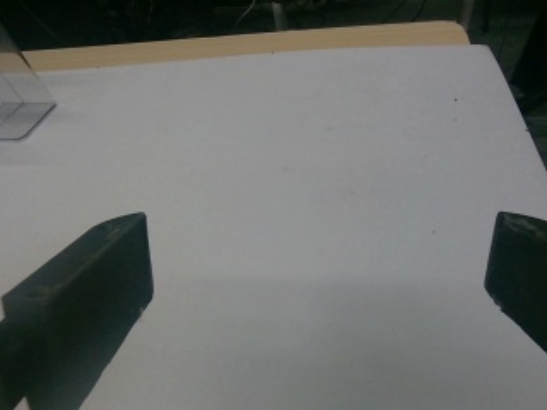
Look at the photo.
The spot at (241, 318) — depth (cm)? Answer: 19.7 cm
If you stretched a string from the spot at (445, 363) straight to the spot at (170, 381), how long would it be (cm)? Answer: 13.1 cm
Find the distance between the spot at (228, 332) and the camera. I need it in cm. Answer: 19.4 cm
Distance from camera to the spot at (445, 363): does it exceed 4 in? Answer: yes
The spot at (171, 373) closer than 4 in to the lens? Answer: no
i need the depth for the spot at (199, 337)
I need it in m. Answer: 0.195 m
